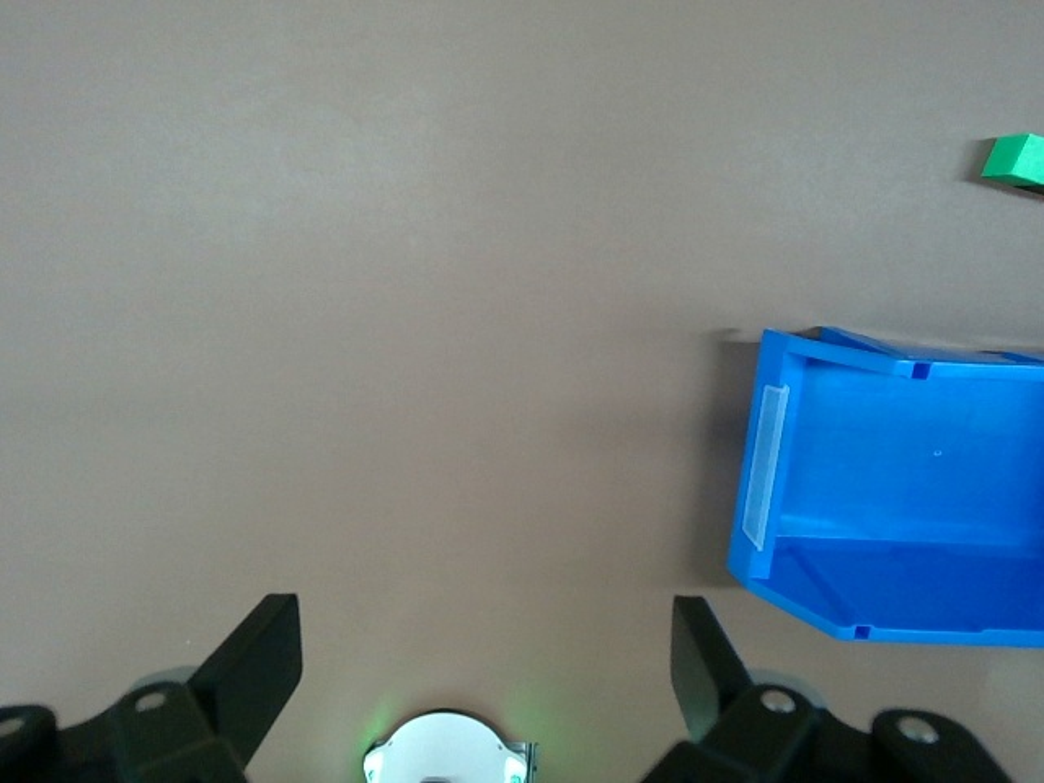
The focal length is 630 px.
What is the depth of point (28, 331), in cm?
60.7
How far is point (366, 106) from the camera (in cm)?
55.2
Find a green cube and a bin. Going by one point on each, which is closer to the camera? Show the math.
Green cube: pixel (1015, 160), depth ≈ 53.0 cm
Bin: pixel (888, 490), depth ≈ 63.8 cm
Depths: 53.0 < 63.8
Closer to the camera: green cube
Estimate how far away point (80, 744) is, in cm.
10.1
